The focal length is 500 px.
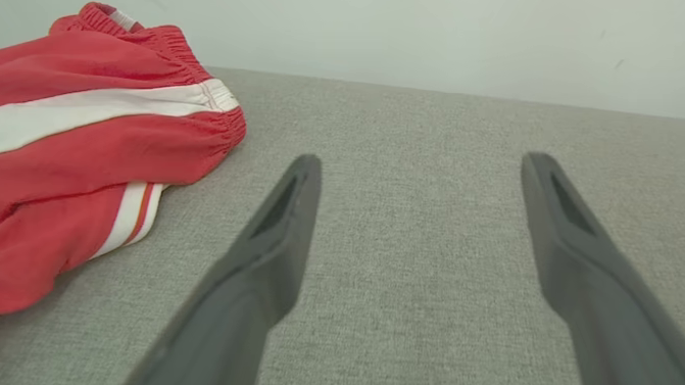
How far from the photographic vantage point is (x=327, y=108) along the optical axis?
41.9cm

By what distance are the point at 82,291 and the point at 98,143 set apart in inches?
3.01

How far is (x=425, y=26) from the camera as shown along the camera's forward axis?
23.66 inches

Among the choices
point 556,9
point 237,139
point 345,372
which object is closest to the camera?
point 345,372

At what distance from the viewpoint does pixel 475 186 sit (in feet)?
1.049

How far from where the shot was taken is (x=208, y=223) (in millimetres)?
296

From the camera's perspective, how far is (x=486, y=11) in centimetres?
57.8

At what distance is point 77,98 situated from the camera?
0.296 m

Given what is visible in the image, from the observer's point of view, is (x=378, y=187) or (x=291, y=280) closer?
(x=291, y=280)

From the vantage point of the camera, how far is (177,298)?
0.837ft

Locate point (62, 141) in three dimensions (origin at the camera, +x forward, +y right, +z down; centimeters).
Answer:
(27.3, -14.1, -2.7)

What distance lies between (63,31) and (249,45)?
1.030 feet

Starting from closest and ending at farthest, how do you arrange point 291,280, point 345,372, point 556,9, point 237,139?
point 291,280
point 345,372
point 237,139
point 556,9

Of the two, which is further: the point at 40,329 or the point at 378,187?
the point at 378,187

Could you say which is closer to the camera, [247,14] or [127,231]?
[127,231]

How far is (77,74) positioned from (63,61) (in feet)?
0.048

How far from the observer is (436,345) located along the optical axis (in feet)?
0.750

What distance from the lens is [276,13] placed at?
0.627m

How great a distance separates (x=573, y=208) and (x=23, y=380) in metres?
0.234

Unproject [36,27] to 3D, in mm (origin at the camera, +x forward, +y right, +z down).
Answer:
(691, -397, -218)

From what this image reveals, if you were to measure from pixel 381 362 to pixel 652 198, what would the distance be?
22.5 cm

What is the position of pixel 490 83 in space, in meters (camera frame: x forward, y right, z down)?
(0.625, 0.197, -0.143)

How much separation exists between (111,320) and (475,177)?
0.222 meters
